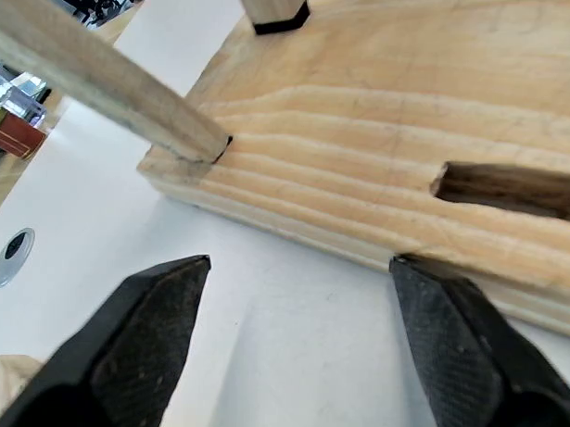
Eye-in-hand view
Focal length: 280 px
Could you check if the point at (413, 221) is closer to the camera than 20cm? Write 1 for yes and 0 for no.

1

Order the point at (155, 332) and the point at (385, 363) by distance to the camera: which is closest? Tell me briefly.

Looks like the point at (155, 332).

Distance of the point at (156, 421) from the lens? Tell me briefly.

Somewhere near 6.4cm.

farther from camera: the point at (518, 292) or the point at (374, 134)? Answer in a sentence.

The point at (374, 134) is further.

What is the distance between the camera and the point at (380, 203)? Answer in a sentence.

It's roughly 9.5cm from the lens.

